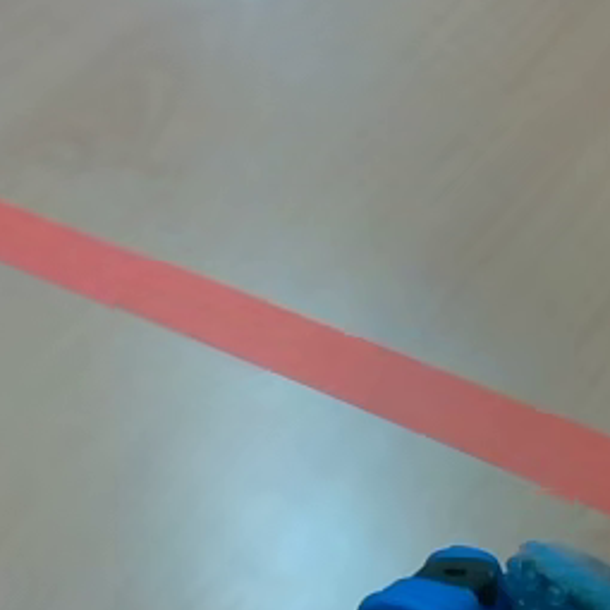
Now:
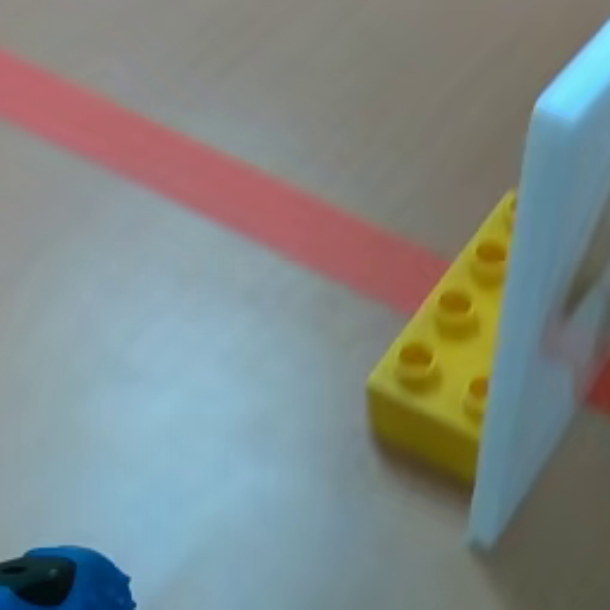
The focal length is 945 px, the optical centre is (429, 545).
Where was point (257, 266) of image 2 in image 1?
[528, 502]
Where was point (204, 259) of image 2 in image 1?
[474, 498]
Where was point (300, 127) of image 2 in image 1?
[548, 351]
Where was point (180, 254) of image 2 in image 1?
[450, 495]
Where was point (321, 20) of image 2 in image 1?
[552, 238]
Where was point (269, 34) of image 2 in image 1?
[503, 258]
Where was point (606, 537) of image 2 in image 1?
out of view
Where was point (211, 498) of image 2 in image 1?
out of view
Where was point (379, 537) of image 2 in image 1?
out of view
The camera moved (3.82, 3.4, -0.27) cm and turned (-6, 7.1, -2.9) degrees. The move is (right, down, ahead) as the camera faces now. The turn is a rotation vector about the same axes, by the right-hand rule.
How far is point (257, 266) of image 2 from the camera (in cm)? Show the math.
Match in image 1: (528, 502)
Lens distortion: small
Corrected for the turn = (528, 502) rotated by (6, -7.1, 2.9) degrees = (415, 405)
Disparity in x = 415 - 257 = 158 px
Pixels from centre = 415 - 429 = -14 px
Depth = (focal length * move right - pixels from centre * move ahead) / disparity = (945 * 3.82 - (-14) * (-0.27)) / 158 = (3609.9 - 3.78) / 158 = 3606.12 / 158 = 22.8 cm
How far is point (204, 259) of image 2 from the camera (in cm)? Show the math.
Match in image 1: (474, 498)
Lens distortion: small
Corrected for the turn = (474, 498) rotated by (6, -7.1, 2.9) degrees = (361, 397)
Disparity in x = 361 - 204 = 157 px
Pixels from centre = 361 - 429 = -68 px
Depth = (focal length * move right - pixels from centre * move ahead) / disparity = (945 * 3.82 - (-68) * (-0.27)) / 157 = (3609.9 - 18.36) / 157 = 3591.54 / 157 = 22.9 cm
